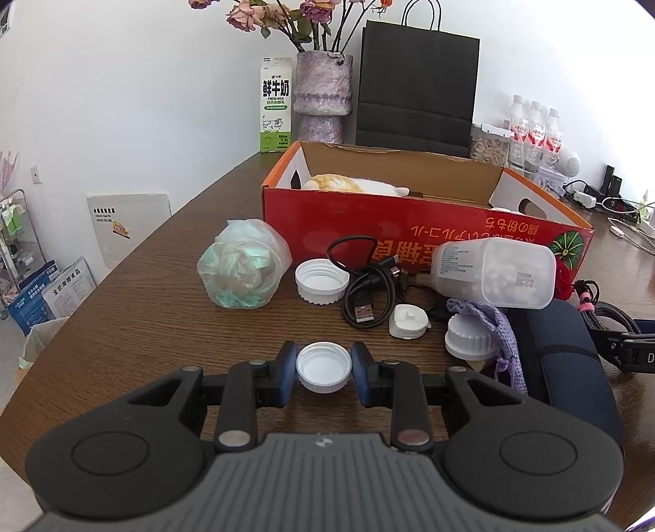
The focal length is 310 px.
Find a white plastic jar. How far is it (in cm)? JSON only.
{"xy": [495, 272], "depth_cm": 16.1}
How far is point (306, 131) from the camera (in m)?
0.655
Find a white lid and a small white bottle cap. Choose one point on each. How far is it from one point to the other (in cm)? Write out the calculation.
White lid: pixel (321, 280), depth ≈ 23.0 cm
Small white bottle cap: pixel (324, 366), depth ≈ 13.6 cm
Difference across the image ≈ 3.7 cm
Depth difference = 23.0 - 13.6 = 9.4 cm
Distance = √(difference across the image² + depth difference²) = √(3.7² + 9.4²) = 10.1 cm
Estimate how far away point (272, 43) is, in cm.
61.7
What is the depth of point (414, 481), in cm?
4.5
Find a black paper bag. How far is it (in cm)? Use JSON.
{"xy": [418, 82], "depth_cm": 55.2}
